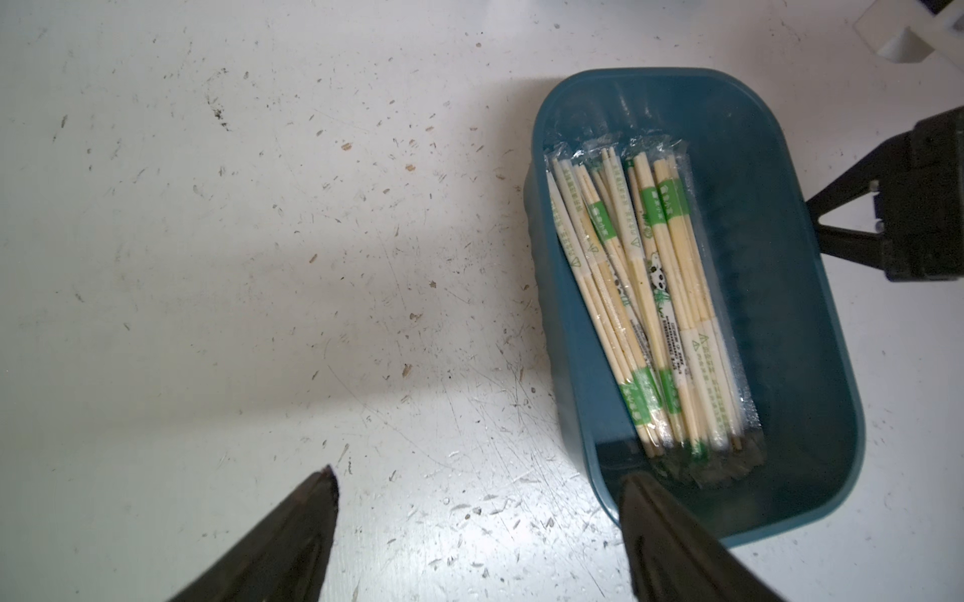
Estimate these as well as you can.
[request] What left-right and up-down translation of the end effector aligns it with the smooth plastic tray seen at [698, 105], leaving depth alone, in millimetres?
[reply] 147 millimetres right, then 95 millimetres up.
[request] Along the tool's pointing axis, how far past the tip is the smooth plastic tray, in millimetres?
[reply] Approximately 195 millimetres.
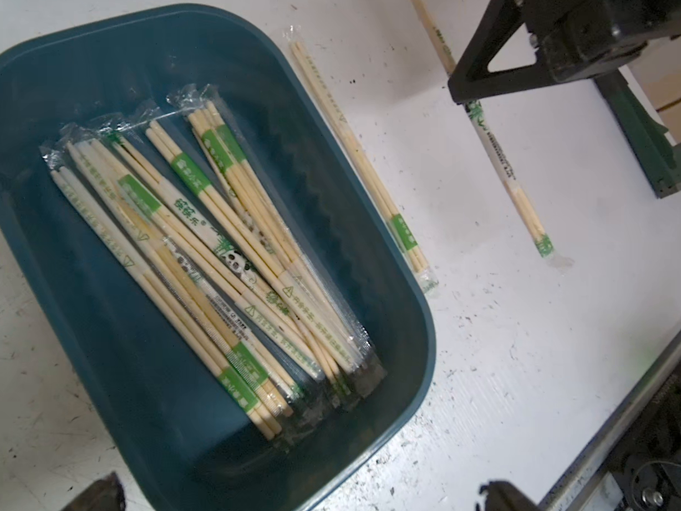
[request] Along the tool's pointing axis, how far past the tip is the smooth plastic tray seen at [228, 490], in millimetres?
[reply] Approximately 73 millimetres.
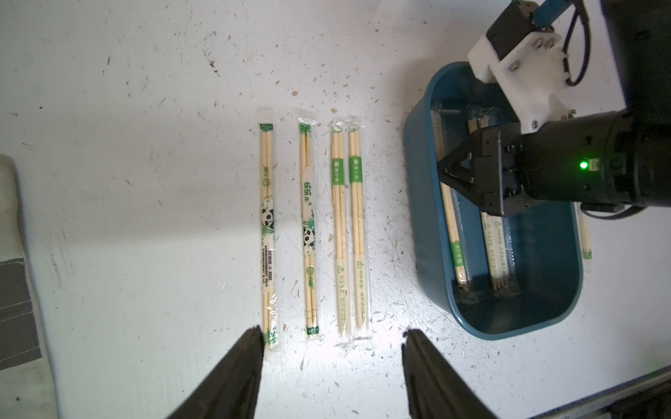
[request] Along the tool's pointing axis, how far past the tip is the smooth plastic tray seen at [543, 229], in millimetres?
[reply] Approximately 167 millimetres.
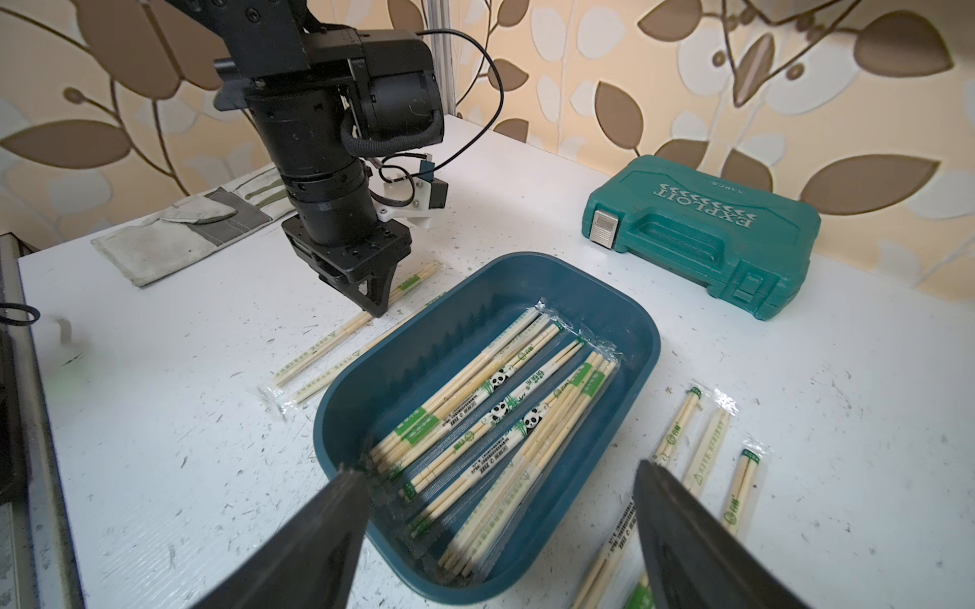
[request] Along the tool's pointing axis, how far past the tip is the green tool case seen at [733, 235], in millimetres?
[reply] Approximately 322 millimetres.
